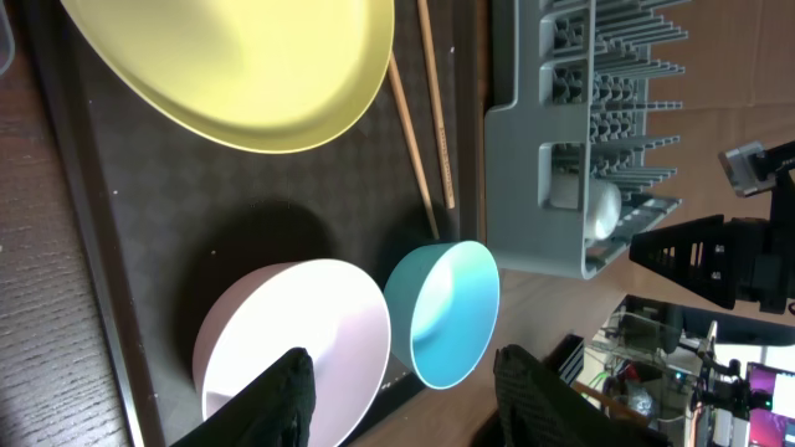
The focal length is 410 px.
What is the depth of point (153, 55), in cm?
18.8
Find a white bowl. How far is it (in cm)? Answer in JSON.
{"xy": [307, 304], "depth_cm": 26.0}
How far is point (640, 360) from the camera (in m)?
2.872
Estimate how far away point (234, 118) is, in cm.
21.9
